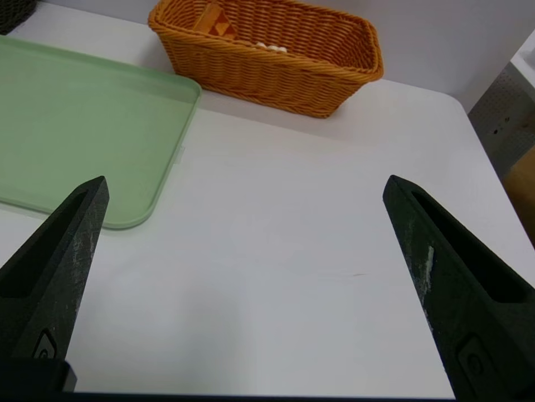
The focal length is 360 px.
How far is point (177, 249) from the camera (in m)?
0.323
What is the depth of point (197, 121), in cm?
45.1
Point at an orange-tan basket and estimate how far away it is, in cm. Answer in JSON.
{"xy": [303, 80], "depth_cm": 43.7}
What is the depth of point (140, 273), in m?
0.302
